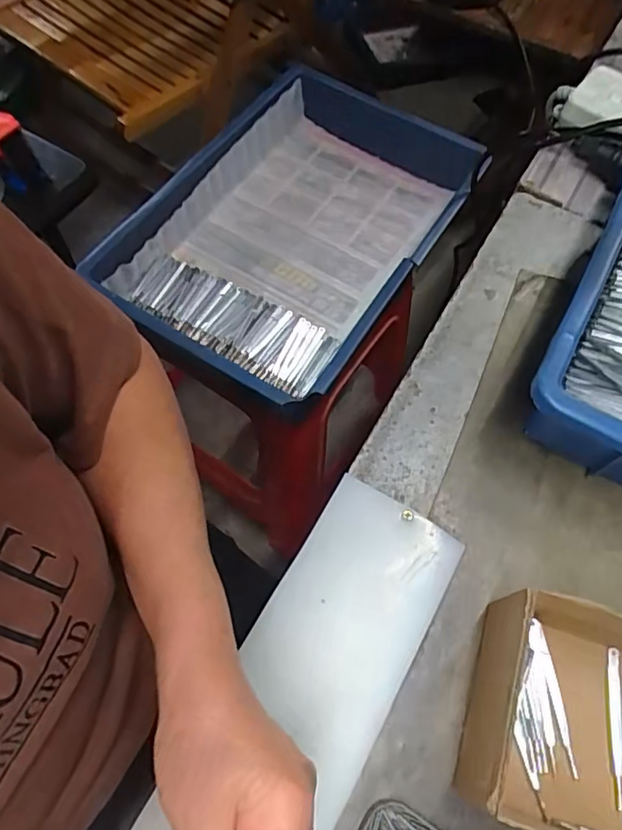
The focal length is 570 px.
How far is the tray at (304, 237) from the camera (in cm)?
65.4
